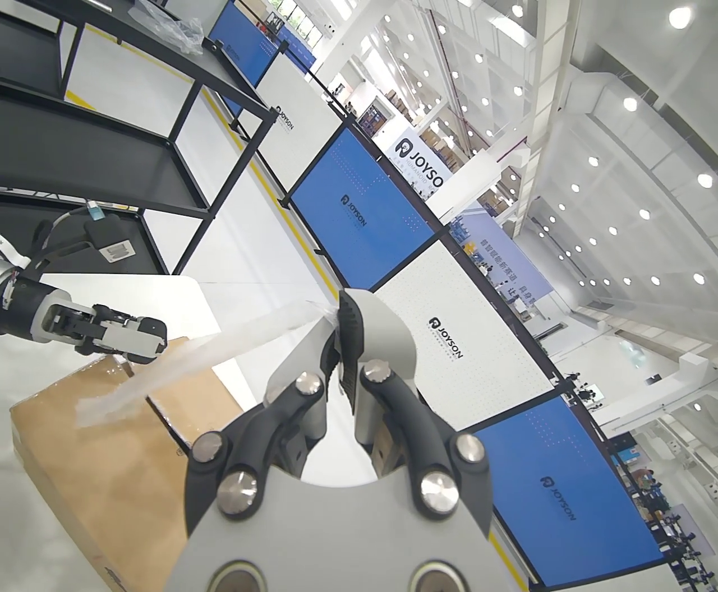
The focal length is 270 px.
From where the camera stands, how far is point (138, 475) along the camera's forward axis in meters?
0.327

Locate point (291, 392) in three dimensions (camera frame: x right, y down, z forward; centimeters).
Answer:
(-1.7, 2.8, 8.4)

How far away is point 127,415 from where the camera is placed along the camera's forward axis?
0.353 metres

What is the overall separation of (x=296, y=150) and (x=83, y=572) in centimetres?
301.5

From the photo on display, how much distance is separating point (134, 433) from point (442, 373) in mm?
2154

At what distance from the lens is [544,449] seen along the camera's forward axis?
1924 mm

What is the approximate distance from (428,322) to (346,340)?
7.243 ft

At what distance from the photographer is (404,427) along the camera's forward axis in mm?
73

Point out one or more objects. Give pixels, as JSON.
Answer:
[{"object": "crumpled clear bag", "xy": [169, 24]}]

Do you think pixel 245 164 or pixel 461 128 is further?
pixel 461 128

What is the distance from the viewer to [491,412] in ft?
6.802

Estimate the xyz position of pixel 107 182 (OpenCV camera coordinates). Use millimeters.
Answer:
(-575, -288, 624)

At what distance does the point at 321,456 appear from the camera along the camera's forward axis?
138.0cm

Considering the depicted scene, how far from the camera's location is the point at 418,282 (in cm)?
222.9

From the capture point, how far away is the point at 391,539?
0.054m

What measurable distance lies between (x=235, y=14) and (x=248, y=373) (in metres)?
4.320

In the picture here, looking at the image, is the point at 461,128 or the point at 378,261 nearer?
the point at 378,261

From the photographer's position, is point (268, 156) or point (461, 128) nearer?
point (268, 156)
